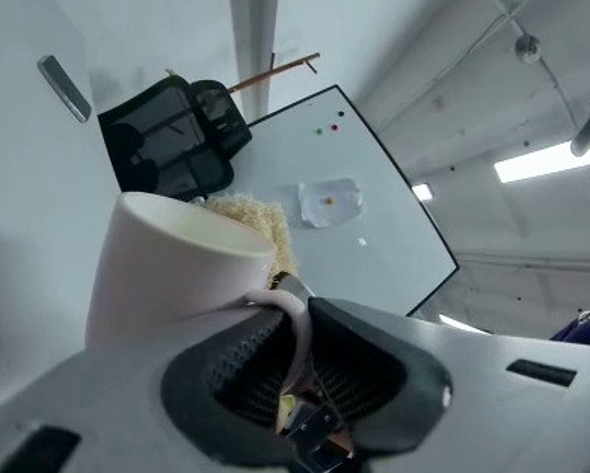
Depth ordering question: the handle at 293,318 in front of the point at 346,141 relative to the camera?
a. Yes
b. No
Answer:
a
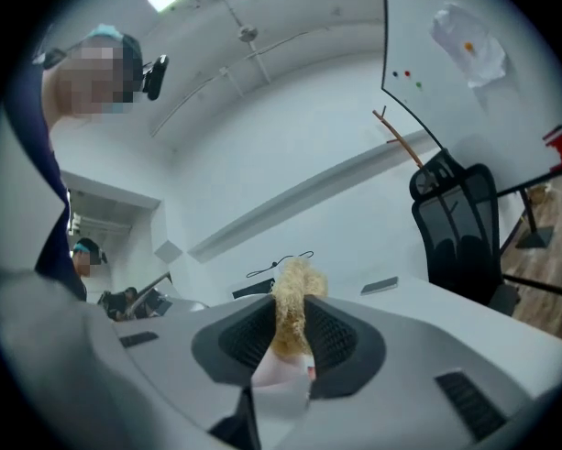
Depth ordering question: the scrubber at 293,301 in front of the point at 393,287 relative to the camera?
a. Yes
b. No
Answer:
a
